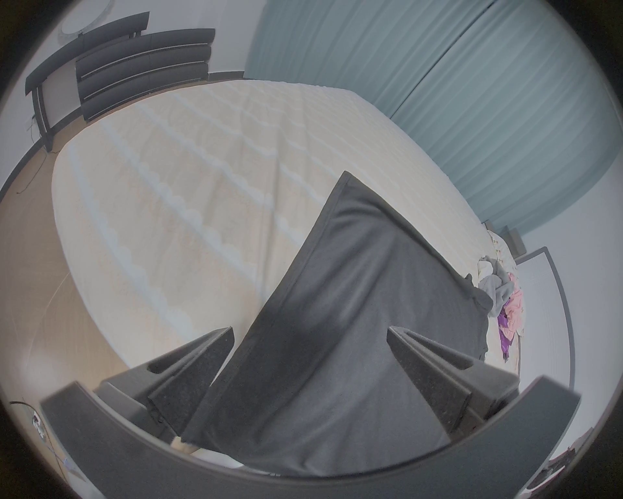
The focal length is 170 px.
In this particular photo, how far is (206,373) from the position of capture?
0.061 m

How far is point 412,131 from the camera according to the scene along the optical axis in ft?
3.483

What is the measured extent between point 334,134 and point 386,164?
17.1 cm

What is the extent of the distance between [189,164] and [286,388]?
274 mm

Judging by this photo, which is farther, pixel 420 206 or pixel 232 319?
pixel 420 206

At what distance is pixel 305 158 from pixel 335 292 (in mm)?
229

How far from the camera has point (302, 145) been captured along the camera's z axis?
11.44 inches

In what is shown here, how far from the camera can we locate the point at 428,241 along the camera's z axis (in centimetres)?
34.4

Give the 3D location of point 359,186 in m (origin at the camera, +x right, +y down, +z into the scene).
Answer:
(0.089, -0.115, 0.293)

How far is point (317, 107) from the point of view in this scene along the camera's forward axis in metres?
0.436

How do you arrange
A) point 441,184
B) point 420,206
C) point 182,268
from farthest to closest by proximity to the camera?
point 441,184, point 420,206, point 182,268

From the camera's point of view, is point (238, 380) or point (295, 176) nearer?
point (238, 380)

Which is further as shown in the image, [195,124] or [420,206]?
[420,206]

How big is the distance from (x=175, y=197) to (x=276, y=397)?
0.741 ft

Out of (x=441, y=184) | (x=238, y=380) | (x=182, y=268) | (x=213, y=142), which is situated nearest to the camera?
(x=238, y=380)

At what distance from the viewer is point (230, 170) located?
19.8 centimetres

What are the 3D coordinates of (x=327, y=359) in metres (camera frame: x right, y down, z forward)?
(0.017, 0.109, 0.150)

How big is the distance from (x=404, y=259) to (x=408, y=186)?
27.8 centimetres

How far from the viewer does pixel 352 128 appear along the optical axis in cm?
45.6

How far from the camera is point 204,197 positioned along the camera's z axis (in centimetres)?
16.9

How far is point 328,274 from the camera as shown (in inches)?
7.53

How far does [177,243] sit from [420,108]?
164.2 cm

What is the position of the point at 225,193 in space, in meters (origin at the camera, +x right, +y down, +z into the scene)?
(-0.100, -0.066, 0.183)
